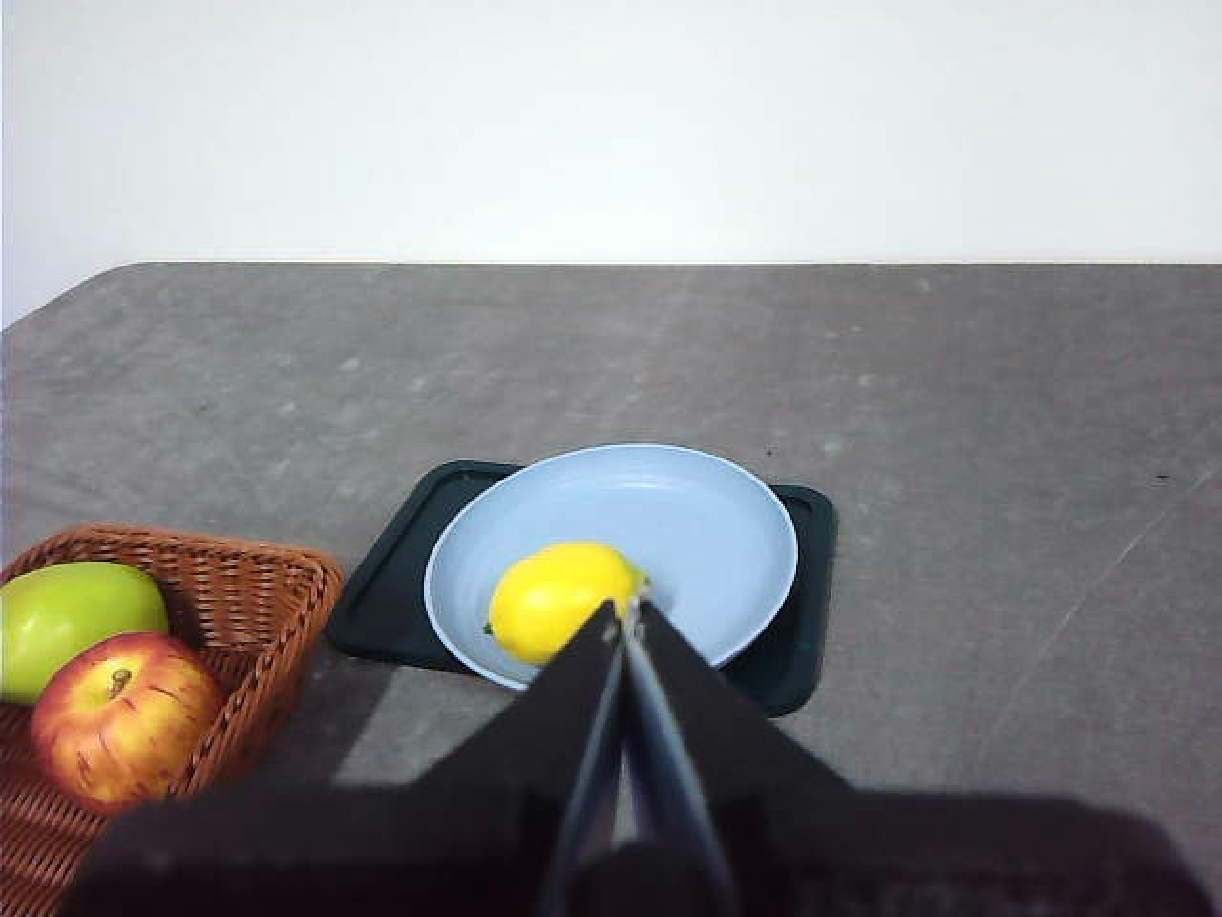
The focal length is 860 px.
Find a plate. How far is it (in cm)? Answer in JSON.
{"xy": [711, 535], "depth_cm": 49.1}
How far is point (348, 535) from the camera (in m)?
0.546
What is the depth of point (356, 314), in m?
0.803
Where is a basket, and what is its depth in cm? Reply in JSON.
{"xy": [249, 602], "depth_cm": 45.4}
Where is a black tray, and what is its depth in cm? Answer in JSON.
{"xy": [379, 621], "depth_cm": 47.4}
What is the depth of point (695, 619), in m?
0.447
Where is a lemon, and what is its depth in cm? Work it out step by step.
Pixel: (548, 593)
Endpoints: (495, 635), (621, 556)
Span in the image = √((621 − 495)² + (635 − 556)²) = 149 px
Actual span ≈ 7.1 cm
Depth = focal length × actual span / span in the image = 860 × 7.1 / 149 = 41.0 cm
